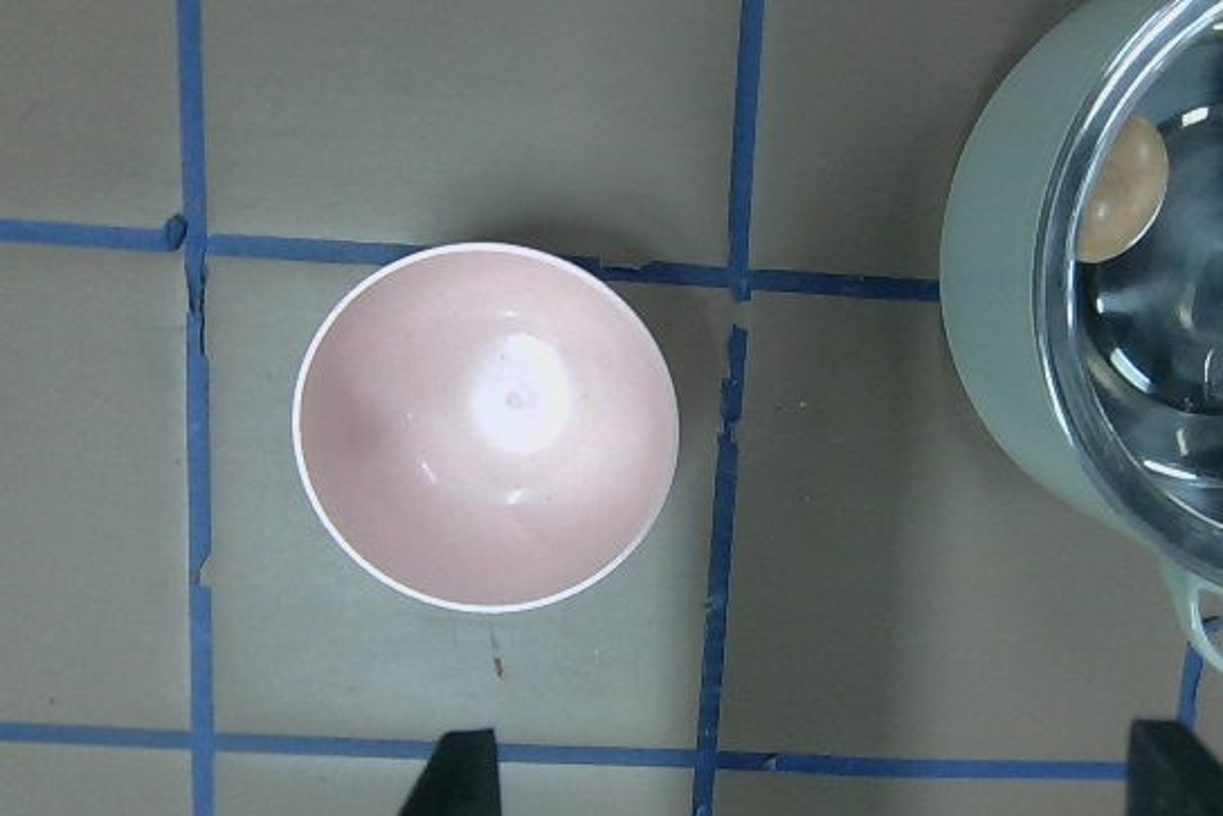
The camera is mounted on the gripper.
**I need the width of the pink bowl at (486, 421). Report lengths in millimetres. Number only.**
148

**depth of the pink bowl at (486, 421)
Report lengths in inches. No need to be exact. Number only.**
18

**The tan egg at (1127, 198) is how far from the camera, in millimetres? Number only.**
405

